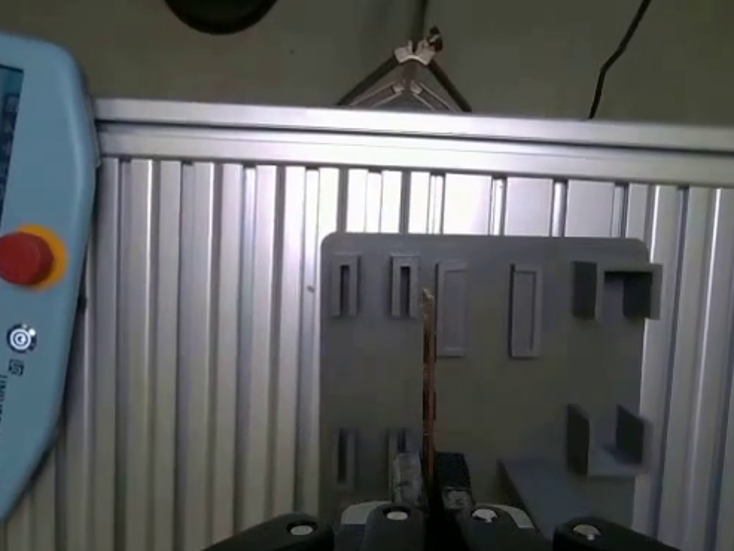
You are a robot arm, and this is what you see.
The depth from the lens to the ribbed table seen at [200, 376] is 38.1 cm.
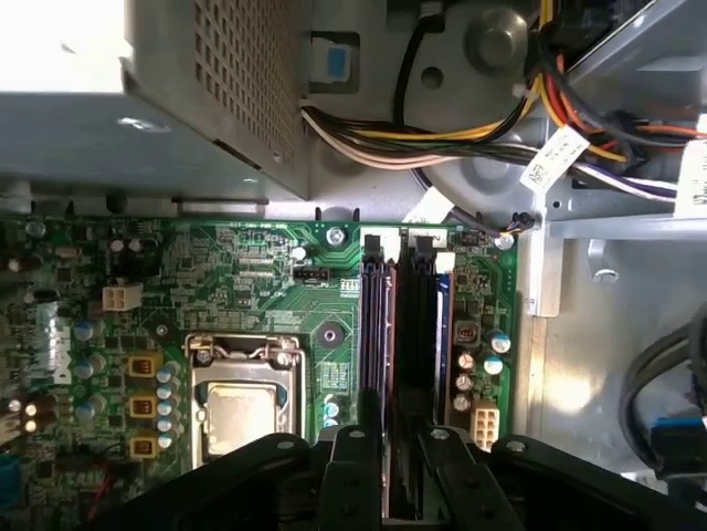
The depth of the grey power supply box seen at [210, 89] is 6.9 cm.
